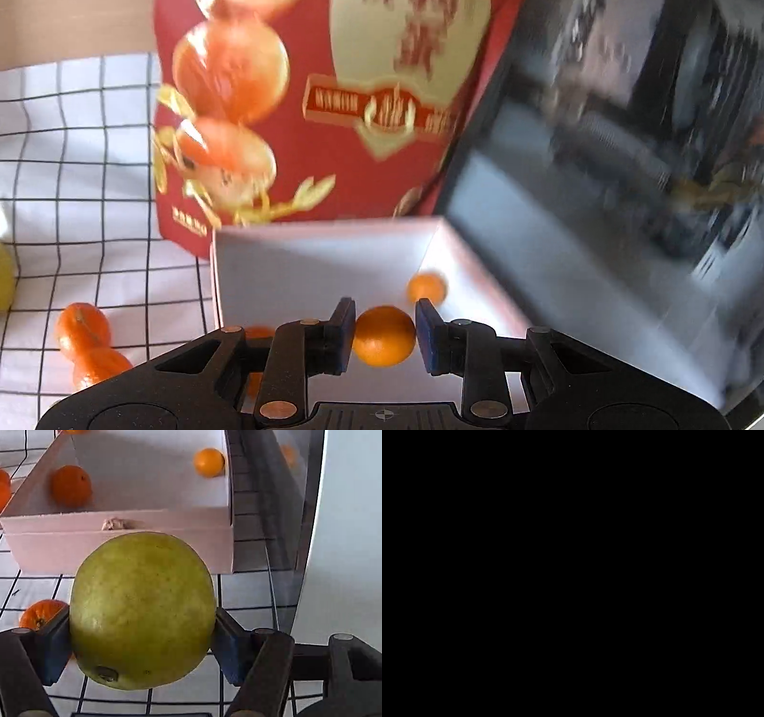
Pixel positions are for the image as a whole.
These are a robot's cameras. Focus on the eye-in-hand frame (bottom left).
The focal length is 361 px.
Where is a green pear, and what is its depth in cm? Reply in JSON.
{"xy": [141, 609], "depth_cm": 10.2}
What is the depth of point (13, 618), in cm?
29.3
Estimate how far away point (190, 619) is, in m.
0.106
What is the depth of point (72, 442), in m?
0.446
